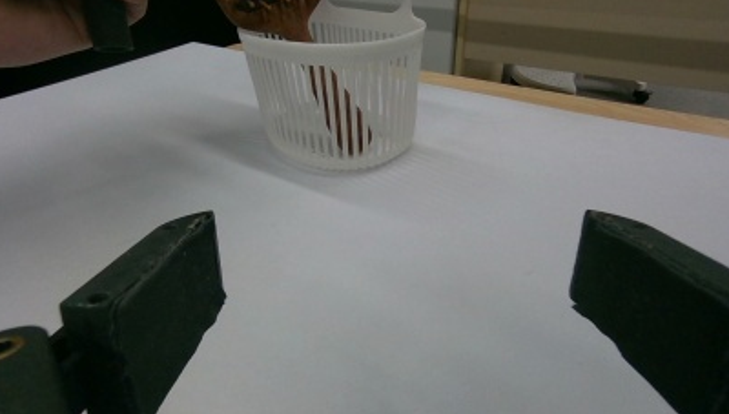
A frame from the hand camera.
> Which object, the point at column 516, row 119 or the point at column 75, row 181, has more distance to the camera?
the point at column 516, row 119
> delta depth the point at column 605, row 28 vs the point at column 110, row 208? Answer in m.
about 0.896m
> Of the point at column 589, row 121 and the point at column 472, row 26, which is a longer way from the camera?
the point at column 472, row 26
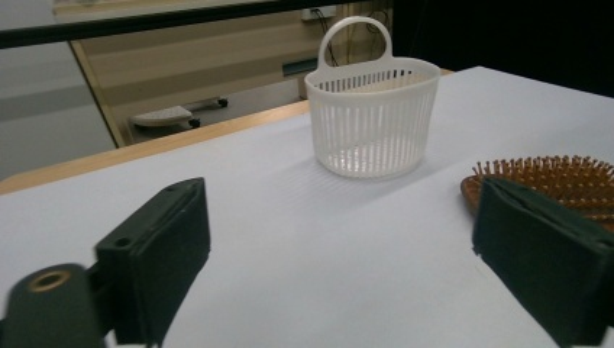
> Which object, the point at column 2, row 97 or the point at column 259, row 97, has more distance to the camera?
the point at column 259, row 97
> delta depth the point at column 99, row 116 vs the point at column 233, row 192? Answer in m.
about 0.910m
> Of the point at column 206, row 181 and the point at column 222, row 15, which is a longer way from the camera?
the point at column 222, row 15
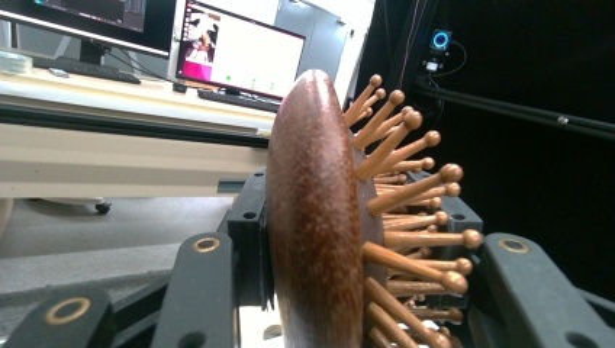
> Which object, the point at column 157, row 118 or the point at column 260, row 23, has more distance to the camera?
the point at column 260, row 23
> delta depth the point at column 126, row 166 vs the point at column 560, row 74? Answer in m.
about 0.240m
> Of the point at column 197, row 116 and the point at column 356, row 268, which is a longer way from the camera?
the point at column 197, row 116
